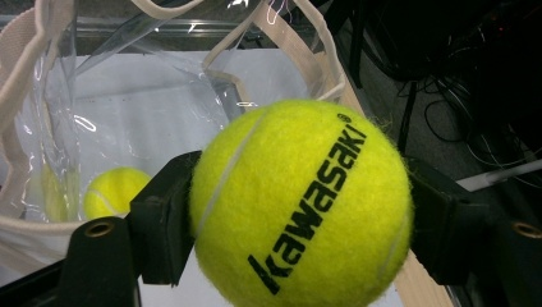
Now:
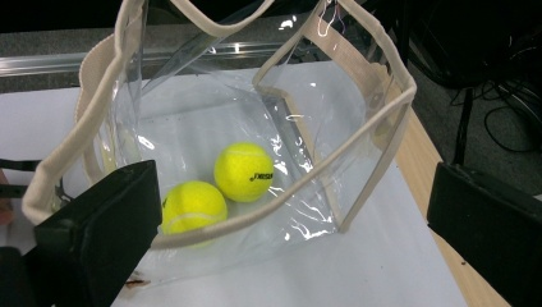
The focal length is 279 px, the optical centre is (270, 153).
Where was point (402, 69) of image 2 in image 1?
[336, 65]
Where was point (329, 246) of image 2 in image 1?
hidden
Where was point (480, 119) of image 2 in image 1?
[421, 110]
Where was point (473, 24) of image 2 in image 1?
[420, 22]
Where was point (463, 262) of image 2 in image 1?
hidden
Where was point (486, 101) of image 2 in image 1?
[427, 94]
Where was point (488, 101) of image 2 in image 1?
[429, 94]
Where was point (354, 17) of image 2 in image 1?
[301, 9]
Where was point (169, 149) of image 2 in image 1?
[111, 131]
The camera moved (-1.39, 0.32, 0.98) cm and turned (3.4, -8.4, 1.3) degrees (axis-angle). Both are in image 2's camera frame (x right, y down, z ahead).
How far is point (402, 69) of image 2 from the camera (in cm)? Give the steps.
Same point in image 1: (336, 65)
Lens distortion: small
With the camera's turn undone = (336, 65) rotated by (-3.4, 8.4, -1.3) degrees = (378, 77)
Shift in x = 378 - 402 = -24 px
Pixels from centre = 378 - 270 = 108 px
Depth = (focal length × move right - pixels from centre × move ahead) / shift = (279 × (-1.39) - 108 × 0.98) / (-24) = (-387.81 - 105.84) / (-24) = -493.65 / (-24) = 20.6 cm
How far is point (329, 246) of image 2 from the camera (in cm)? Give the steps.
Same point in image 1: hidden, so can't triangulate
Estimated depth ≈ 32.9 cm
